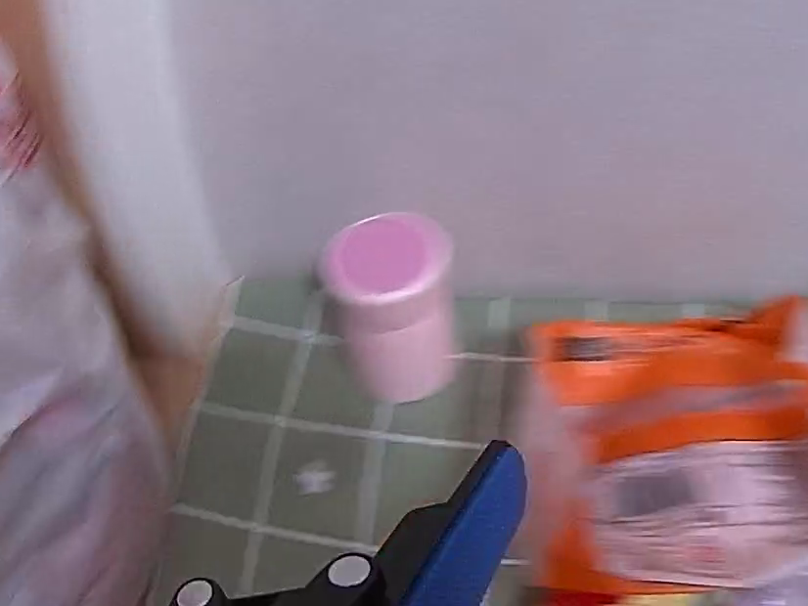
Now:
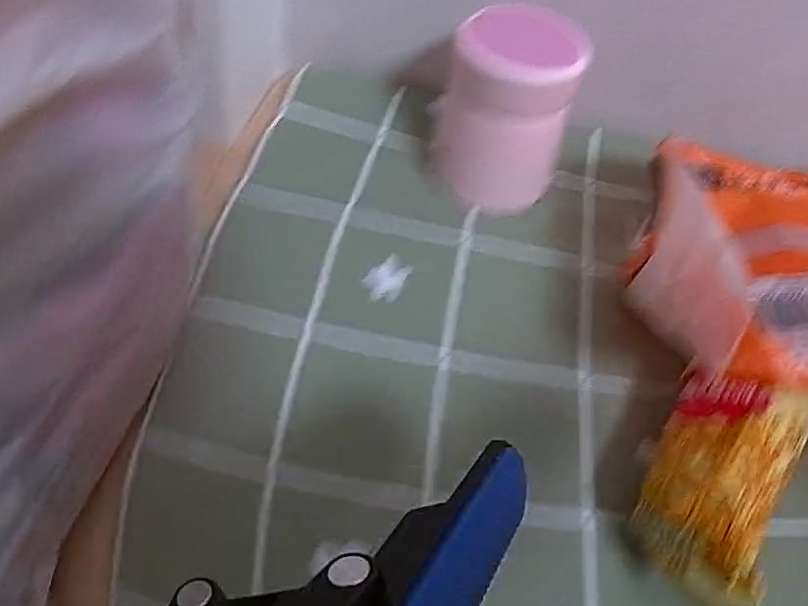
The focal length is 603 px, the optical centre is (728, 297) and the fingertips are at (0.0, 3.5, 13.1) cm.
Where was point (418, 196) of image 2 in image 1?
[341, 394]
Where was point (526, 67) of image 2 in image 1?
[383, 293]
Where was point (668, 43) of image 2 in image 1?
[538, 211]
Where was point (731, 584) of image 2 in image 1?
out of view
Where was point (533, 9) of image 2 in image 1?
[393, 217]
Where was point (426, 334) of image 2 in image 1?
[347, 531]
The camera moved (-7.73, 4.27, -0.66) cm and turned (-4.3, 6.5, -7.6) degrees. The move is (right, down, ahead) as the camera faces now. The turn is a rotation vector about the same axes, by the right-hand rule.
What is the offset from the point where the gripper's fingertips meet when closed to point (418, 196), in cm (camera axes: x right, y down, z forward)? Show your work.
Match in image 1: (341, 394)
Lens distortion: too large to triangulate
Depth ≈ 20.6 cm
Right of the camera ≈ -11.8 cm
Down from the camera ≈ -3.8 cm
Offset = (right, down, depth) − fingertips = (-11.8, -3.8, 20.6) − (0.0, 3.5, 13.1) = (-11.8, -7.3, 7.5) cm
Would closing now pinch that exact spot? no
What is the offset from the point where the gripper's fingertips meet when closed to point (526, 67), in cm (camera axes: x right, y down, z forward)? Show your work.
Match in image 1: (383, 293)
Lens distortion: too large to triangulate
Depth ≈ 18.6 cm
Right of the camera ≈ -6.8 cm
Down from the camera ≈ -7.8 cm
Offset = (right, down, depth) − fingertips = (-6.8, -7.8, 18.6) − (0.0, 3.5, 13.1) = (-6.8, -11.3, 5.5) cm
Would closing now pinch that exact spot? no
